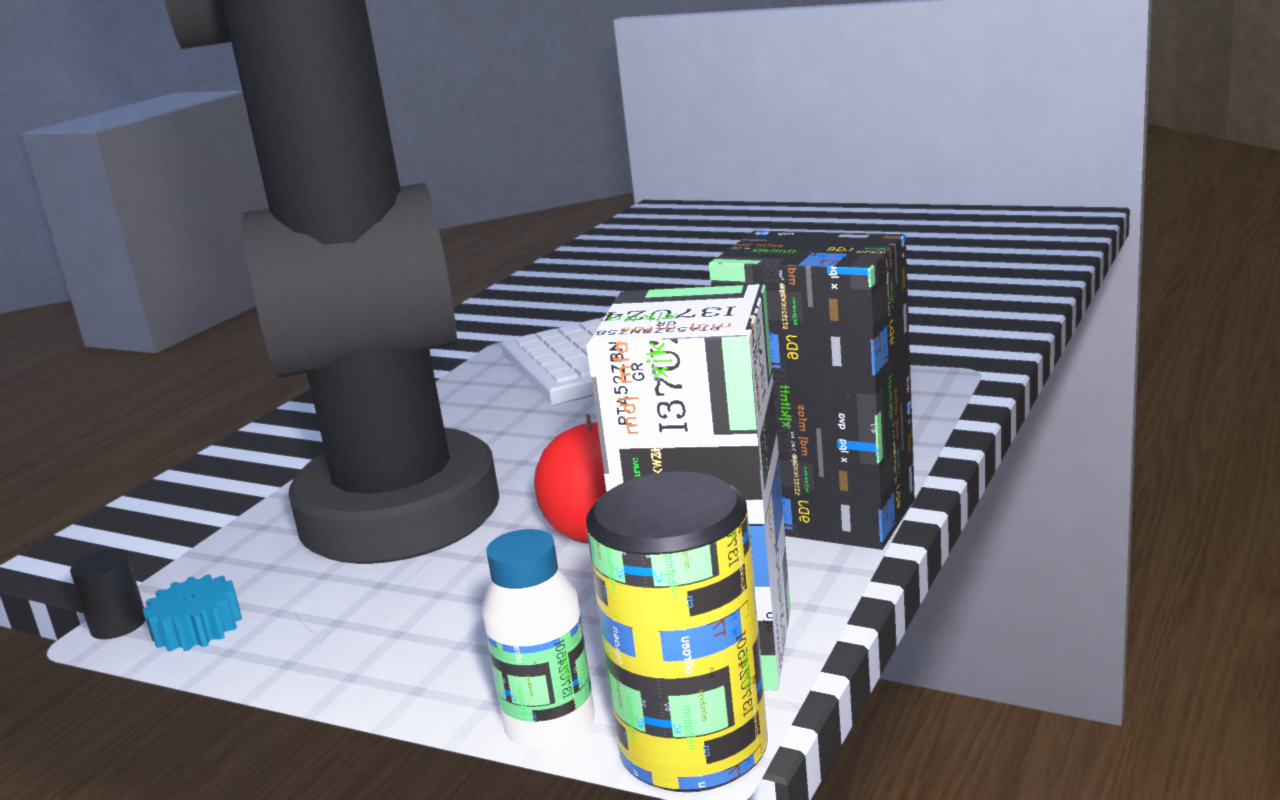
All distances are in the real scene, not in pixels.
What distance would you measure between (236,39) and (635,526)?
0.366 m

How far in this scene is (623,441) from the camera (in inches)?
22.13

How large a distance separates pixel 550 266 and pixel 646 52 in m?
0.307

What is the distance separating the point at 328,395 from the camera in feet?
2.454

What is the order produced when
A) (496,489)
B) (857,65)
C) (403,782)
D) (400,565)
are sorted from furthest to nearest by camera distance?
(403,782), (857,65), (496,489), (400,565)

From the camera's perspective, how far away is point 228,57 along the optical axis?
12.091 ft

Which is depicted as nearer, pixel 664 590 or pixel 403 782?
pixel 664 590

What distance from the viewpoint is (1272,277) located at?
2809 millimetres

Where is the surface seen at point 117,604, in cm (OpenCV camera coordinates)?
(-28.8, 11.3, 70.8)

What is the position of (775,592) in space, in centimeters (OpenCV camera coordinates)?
(6.3, 9.0, 59.8)

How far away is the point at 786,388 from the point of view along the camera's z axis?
27.35 inches

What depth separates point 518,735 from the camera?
0.581 meters

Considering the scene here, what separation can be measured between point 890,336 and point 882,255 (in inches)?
1.85

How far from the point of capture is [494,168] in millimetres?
4042

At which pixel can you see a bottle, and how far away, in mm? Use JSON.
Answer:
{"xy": [536, 643], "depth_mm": 558}

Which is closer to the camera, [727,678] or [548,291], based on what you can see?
[727,678]

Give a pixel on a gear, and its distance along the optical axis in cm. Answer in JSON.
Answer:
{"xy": [192, 612], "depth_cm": 69.1}

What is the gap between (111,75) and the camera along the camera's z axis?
360.3 cm

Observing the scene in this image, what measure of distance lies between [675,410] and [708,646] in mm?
102
